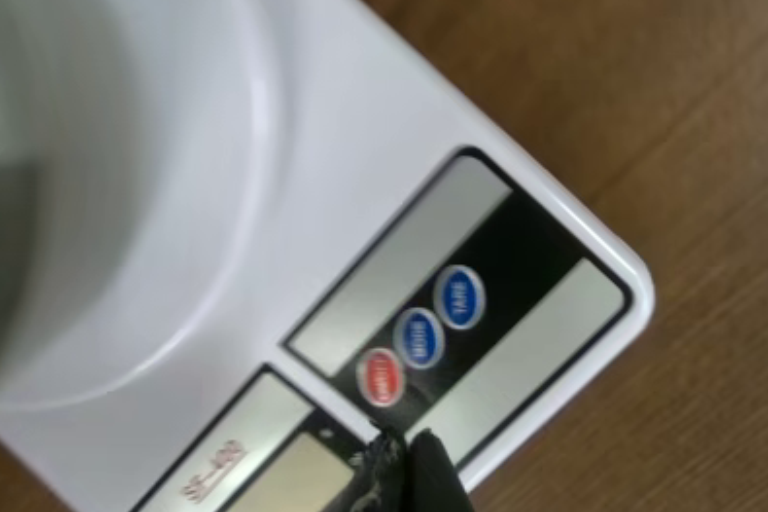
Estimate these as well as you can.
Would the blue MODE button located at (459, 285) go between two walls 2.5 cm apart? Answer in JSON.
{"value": true}
